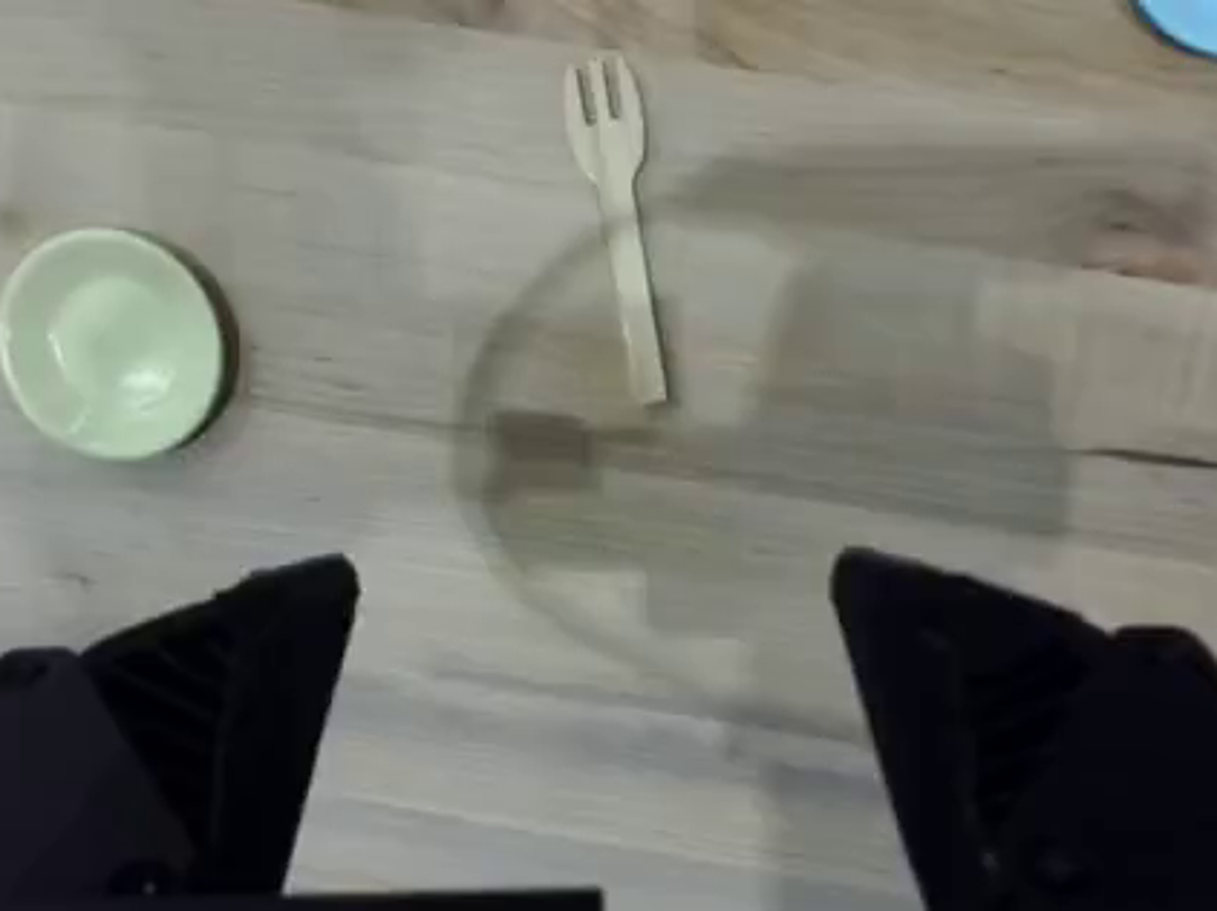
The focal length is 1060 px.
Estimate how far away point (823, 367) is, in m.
0.361
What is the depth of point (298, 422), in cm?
37.8
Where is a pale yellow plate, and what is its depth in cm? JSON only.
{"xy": [108, 330], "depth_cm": 37.0}
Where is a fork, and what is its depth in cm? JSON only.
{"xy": [604, 87], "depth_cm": 34.3}
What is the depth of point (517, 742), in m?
0.400
